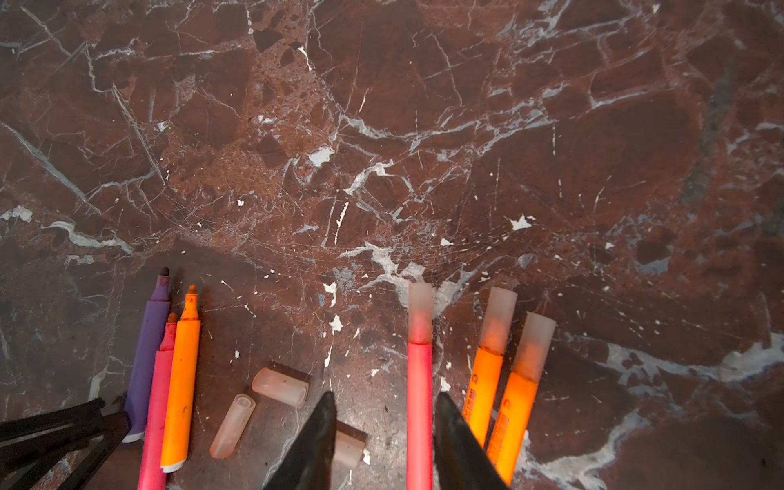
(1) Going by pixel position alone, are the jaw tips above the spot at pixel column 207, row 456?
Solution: yes
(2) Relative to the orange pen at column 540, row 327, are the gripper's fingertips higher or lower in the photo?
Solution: lower
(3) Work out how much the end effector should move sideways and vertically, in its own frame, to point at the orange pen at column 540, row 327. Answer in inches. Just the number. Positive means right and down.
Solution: [+3.7, +0.9]
